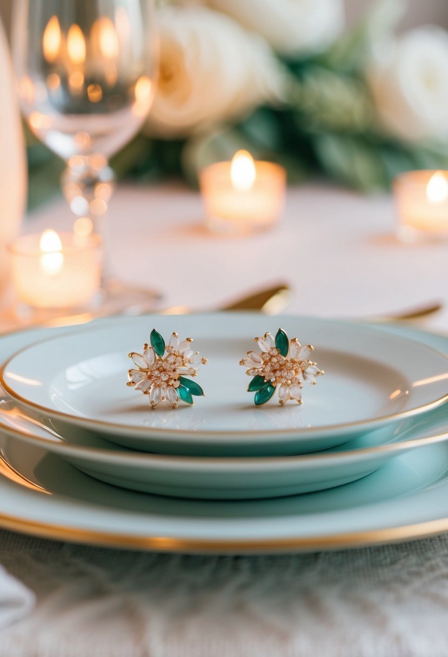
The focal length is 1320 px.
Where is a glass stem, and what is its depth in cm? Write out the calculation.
Pixel: (91, 199)
Opposite edges: (82, 155), (105, 285)
Size in pixels = sqrt((105 - 82)^2 + (285 - 155)^2) = 132 px
Physical size ≈ 7.7 cm
Distance from the camera = focal length * physical size / size in pixels = 1320 * 7.7 / 132 = 77.0 cm
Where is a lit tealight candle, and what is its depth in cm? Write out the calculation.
Pixel: (55, 269)
Opposite edges: (12, 270), (100, 268)
Size in pixels = sqrt((100 - 12)^2 + (270 - 268)^2) = 88 px
Physical size ≈ 4.8 cm
Distance from the camera = focal length * physical size / size in pixels = 1320 * 4.8 / 88 = 72.0 cm
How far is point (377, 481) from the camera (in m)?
0.459
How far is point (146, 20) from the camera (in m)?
0.727
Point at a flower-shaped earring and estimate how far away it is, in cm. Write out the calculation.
Pixel: (280, 368)
Opposite edges: (249, 383), (313, 349)
Size in pixels = sqrt((313 - 249)^2 + (383 - 349)^2) = 72 px
Physical size ≈ 2.7 cm
Distance from the camera = focal length * physical size / size in pixels = 1320 * 2.7 / 72 = 49.5 cm
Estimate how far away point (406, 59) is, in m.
1.114
